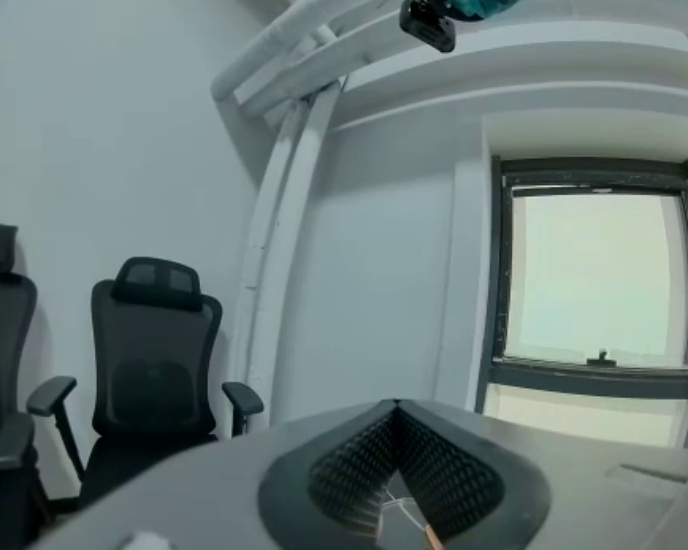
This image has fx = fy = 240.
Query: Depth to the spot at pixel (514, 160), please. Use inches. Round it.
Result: 33 in.
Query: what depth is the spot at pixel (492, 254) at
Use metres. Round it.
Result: 0.81 m.
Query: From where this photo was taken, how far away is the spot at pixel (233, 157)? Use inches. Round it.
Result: 47 in.
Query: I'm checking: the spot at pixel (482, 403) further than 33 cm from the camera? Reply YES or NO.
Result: YES.
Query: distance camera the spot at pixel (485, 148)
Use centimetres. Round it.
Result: 72 cm.
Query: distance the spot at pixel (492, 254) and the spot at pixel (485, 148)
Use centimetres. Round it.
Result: 41 cm.
